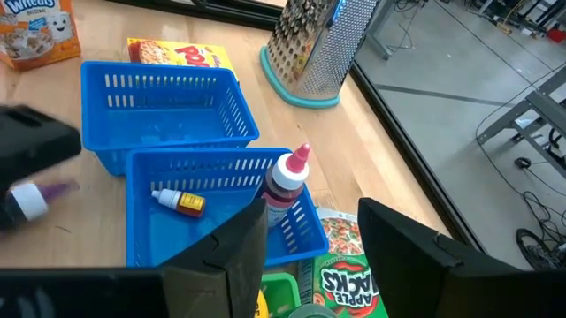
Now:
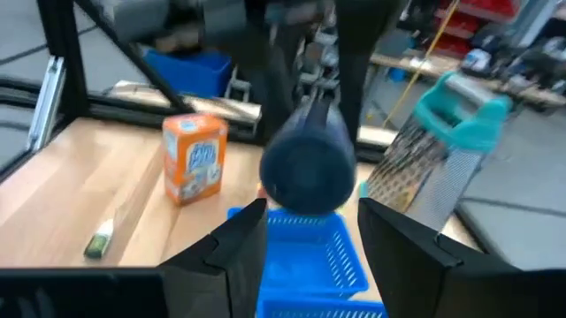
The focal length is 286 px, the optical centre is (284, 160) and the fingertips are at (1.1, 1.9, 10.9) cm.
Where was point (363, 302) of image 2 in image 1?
[254, 149]
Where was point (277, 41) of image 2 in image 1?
out of view
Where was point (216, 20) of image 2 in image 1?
out of view
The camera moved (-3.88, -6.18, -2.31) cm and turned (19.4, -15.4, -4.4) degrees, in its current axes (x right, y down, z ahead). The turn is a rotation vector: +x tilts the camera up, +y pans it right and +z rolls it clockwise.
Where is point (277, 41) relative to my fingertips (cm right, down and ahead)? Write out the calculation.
Same point in image 1: out of view, so can't triangulate
Depth ≈ 14.9 cm
Right of the camera = (x - centre x) × depth / focal length = (277 - 284) × 14.9 / 286 = -0.4 cm
Down from the camera = (y - centre y) × depth / focal length = (41 - 160) × 14.9 / 286 = -6.2 cm
From the fingertips = (right, down, depth) - fingertips = (-0.4, -6.2, 14.9) - (1.1, 1.9, 10.9) = (-1.5, -8.1, 4.0) cm
If I closed now, would that point be between the fingertips? no
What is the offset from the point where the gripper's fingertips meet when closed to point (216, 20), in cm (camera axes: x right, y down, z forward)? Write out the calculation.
Same point in image 1: out of view, so can't triangulate
Depth ≈ 13.7 cm
Right of the camera = (x - centre x) × depth / focal length = (216 - 284) × 13.7 / 286 = -3.3 cm
Down from the camera = (y - centre y) × depth / focal length = (20 - 160) × 13.7 / 286 = -6.7 cm
From the fingertips = (right, down, depth) - fingertips = (-3.3, -6.7, 13.7) - (1.1, 1.9, 10.9) = (-4.4, -8.6, 2.8) cm
If I closed now, would that point be between the fingertips? no
